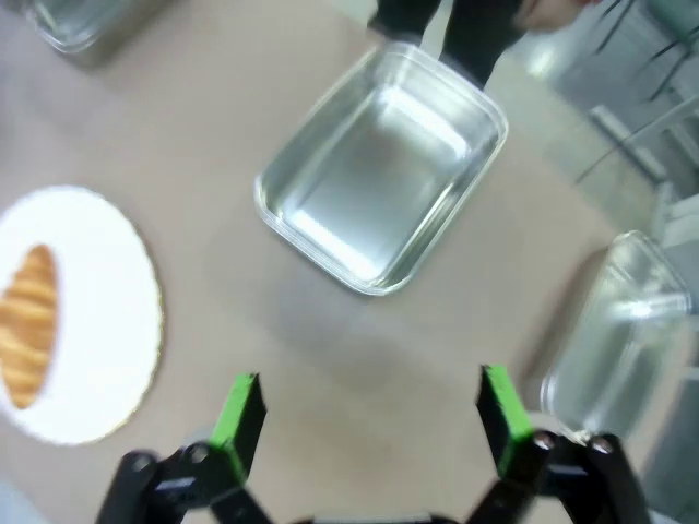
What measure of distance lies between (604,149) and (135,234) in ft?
5.878

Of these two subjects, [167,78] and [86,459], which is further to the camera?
[167,78]

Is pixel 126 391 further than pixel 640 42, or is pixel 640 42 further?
pixel 640 42

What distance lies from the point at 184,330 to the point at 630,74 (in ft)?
7.682

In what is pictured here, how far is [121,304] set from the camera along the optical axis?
28.2 cm

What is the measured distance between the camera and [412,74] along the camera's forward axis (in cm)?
30.2

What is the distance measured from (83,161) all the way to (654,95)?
2.466 m

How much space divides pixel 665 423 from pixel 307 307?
425mm

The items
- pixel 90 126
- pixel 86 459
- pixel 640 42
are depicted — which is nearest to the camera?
pixel 86 459

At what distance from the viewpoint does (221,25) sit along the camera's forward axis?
33.4 cm

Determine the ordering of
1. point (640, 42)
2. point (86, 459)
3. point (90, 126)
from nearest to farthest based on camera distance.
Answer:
1. point (86, 459)
2. point (90, 126)
3. point (640, 42)

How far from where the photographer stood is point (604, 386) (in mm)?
328

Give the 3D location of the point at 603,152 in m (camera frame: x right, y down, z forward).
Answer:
(1.103, -0.512, 1.421)

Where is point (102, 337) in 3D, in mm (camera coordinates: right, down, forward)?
(-205, 56, 279)

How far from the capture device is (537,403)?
0.284 metres

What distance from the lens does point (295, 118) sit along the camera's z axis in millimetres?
328

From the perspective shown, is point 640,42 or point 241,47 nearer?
point 241,47

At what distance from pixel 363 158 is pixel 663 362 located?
346 millimetres

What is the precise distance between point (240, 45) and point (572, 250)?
0.380m

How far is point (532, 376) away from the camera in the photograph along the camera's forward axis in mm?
302

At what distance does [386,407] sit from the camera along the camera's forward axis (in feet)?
0.998

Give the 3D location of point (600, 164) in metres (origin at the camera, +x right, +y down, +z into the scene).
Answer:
(1.063, -0.449, 1.405)

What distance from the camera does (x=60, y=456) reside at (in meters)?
0.263
